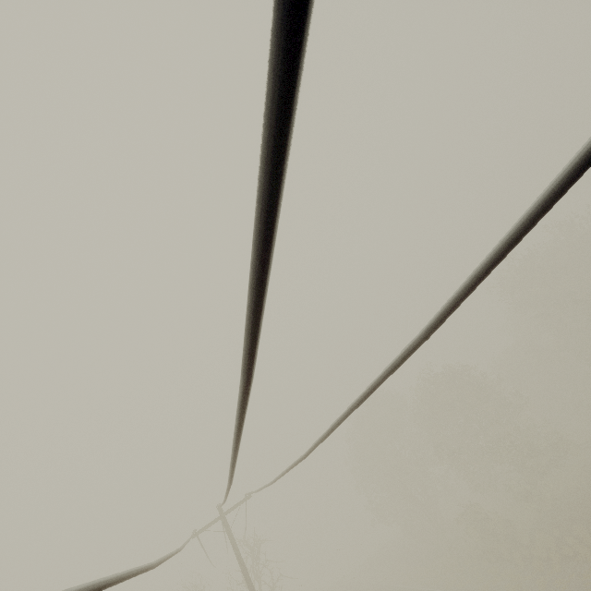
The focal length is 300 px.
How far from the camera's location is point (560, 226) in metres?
32.2

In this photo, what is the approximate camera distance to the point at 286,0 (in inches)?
20.0

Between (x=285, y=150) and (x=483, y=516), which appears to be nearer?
(x=285, y=150)

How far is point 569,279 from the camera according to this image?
31828 millimetres

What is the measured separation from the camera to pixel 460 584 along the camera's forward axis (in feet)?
76.5

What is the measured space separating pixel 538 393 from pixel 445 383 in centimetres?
1869

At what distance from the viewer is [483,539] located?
24953mm

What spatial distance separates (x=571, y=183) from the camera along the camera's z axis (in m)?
1.25

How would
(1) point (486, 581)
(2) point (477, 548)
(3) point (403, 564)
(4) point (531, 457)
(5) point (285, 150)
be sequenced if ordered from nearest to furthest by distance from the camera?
(5) point (285, 150) → (1) point (486, 581) → (4) point (531, 457) → (2) point (477, 548) → (3) point (403, 564)

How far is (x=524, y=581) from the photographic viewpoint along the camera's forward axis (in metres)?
19.0

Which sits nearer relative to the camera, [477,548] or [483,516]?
[483,516]

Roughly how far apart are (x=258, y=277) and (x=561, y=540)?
32245mm

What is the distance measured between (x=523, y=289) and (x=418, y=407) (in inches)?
691

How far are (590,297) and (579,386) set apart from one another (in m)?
14.2

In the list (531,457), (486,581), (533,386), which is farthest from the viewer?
(533,386)

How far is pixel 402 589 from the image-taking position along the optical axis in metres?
28.3

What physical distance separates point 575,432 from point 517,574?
26.3 m

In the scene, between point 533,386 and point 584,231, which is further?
point 533,386

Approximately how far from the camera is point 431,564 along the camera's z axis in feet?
94.7
